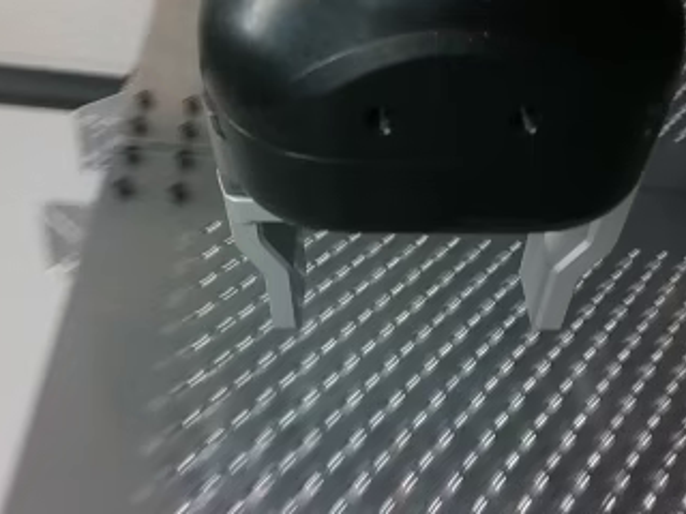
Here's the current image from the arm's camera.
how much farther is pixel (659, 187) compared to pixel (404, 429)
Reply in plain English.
The front-to-back separation from pixel (404, 429) back to pixel (659, 187) is 17.6 cm.

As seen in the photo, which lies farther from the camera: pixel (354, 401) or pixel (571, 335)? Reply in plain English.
When pixel (354, 401) and pixel (571, 335) are compared by camera distance, the farther is pixel (571, 335).

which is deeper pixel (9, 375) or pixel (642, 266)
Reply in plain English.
Of pixel (9, 375) and pixel (642, 266), the one sitting further away is pixel (642, 266).

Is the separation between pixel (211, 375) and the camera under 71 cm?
yes

